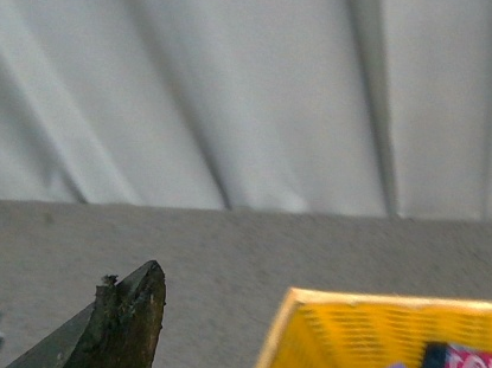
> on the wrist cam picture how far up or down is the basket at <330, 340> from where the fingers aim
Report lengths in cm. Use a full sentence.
To line the gripper up with the basket at <330, 340> in its own frame, it must move 21.5 centimetres down.
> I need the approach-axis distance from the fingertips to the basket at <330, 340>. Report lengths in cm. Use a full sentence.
Along the tool axis, the basket at <330, 340> sits beyond the tool tip by 18.1 centimetres.
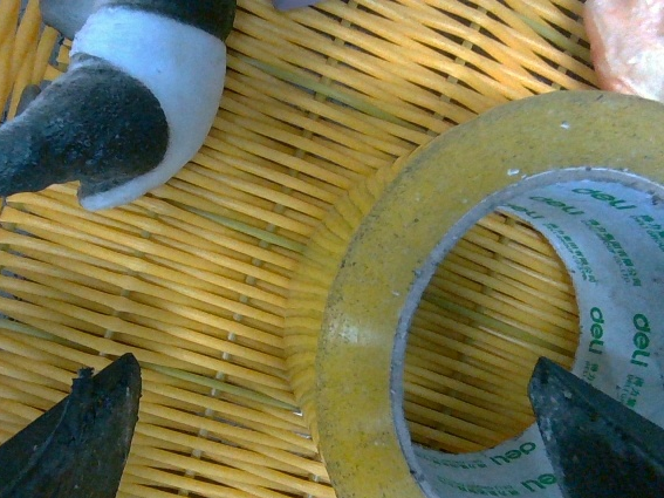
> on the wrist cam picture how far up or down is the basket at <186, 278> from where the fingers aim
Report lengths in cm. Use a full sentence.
To line the gripper up with the basket in its own frame, it must move 0.5 centimetres up.
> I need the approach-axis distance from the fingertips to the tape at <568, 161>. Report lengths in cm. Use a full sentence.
Along the tool axis, the tape at <568, 161> sits beyond the tool tip by 1.1 centimetres.
